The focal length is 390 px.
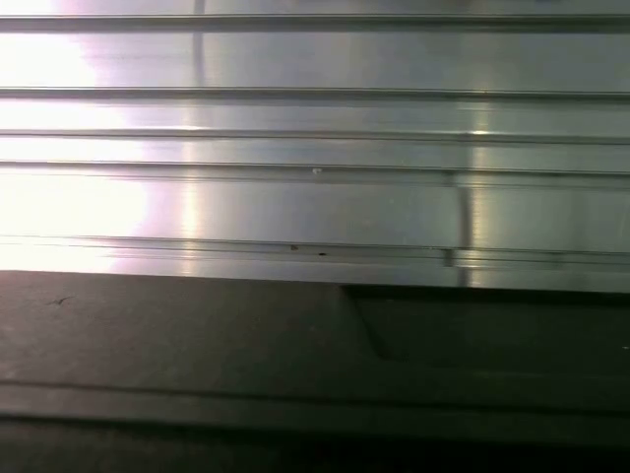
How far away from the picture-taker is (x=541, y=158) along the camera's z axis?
0.664 feet

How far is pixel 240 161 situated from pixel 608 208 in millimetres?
199

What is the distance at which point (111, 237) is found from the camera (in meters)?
0.22

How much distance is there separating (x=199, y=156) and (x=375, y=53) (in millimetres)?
107

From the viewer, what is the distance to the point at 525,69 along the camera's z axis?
0.647 feet

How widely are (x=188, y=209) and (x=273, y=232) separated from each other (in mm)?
48

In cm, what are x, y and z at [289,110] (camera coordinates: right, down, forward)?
(-1.3, -6.8, 20.4)

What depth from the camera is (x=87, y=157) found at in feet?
0.70

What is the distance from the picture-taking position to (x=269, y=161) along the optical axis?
206mm

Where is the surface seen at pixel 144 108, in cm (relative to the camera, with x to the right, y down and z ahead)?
(-9.2, -7.0, 20.9)

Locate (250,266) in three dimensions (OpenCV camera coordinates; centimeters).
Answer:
(-3.6, 1.5, 22.0)

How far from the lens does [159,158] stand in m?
0.21

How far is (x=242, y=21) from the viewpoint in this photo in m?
0.20

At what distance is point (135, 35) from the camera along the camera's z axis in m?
0.21

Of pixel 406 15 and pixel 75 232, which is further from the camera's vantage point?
pixel 75 232

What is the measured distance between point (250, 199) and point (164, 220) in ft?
0.16

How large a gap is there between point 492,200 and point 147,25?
0.684 feet

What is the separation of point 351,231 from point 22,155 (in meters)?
0.19

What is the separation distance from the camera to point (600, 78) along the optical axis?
195 millimetres

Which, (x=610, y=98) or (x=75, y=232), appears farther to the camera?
(x=75, y=232)
